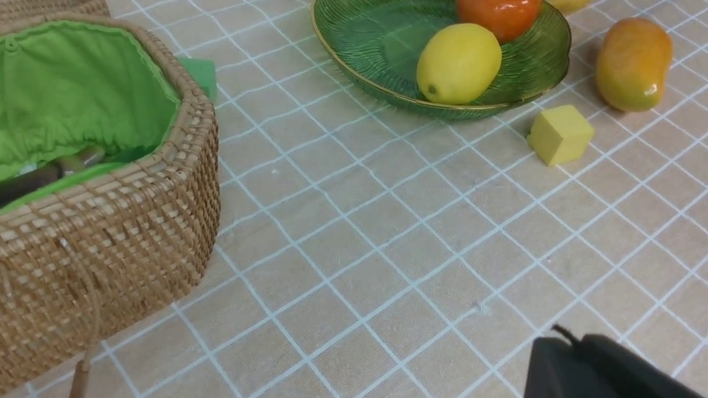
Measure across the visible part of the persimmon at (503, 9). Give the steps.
True size ≈ 7.8 cm
Edge pixels: (457, 9), (538, 9)
Size in the image = 538 - 457 = 81 px
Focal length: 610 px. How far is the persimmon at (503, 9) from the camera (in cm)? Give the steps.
Distance = focal length * true size / size in the image = 610 * 7.8 / 81 = 58.7 cm
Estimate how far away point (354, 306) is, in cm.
43.5
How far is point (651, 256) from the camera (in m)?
0.497
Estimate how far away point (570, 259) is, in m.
0.485
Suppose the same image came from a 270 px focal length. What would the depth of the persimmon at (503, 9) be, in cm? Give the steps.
Distance = focal length * true size / size in the image = 270 * 7.8 / 81 = 26.0 cm
